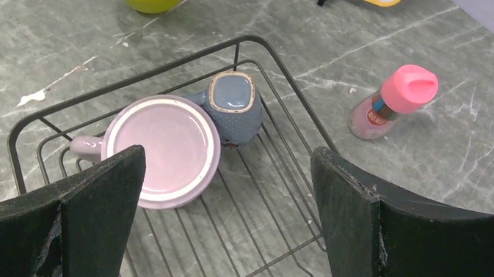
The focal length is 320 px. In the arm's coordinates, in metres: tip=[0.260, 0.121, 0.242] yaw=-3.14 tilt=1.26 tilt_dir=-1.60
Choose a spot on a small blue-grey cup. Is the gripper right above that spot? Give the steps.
Small blue-grey cup: at (230, 102)
Where the gripper would land: (218, 207)
Error right in the picture ~ 0.007 m
Error up in the picture ~ 0.080 m
Picture right, in the arm's axes = (cos(yaw), sin(yaw)) = (cos(-3.14), sin(-3.14)) = (-1.000, -0.002)
Picture up, in the arm's axes = (-sin(yaw), cos(yaw)) = (0.002, -1.000)
Move = error right * picture right + error up * picture up = 0.007 * (-1.000, -0.002) + 0.080 * (0.002, -1.000) = (-0.007, -0.080) m
Target = tip + move = (0.260, 0.121) + (-0.007, -0.080) = (0.253, 0.041) m
Distance to move = sqrt((-0.007)**2 + (-0.080)**2) = 0.080 m
Lined up (within 0.02 m)? 0.080 >= 0.02, so no
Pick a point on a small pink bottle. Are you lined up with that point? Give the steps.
Small pink bottle: at (408, 90)
Where the gripper would land: (218, 207)
Error right in the picture ~ 0.174 m
Error up in the picture ~ 0.096 m
Picture right, in the arm's axes = (cos(yaw), sin(yaw)) = (cos(-3.14), sin(-3.14)) = (-1.000, -0.002)
Picture up, in the arm's axes = (-sin(yaw), cos(yaw)) = (0.002, -1.000)
Move = error right * picture right + error up * picture up = 0.174 * (-1.000, -0.002) + 0.096 * (0.002, -1.000) = (-0.174, -0.096) m
Target = tip + move = (0.260, 0.121) + (-0.174, -0.096) = (0.086, 0.025) m
Distance to move = sqrt((-0.174)**2 + (-0.096)**2) = 0.199 m
Lined up (within 0.02 m)? 0.199 >= 0.02, so no
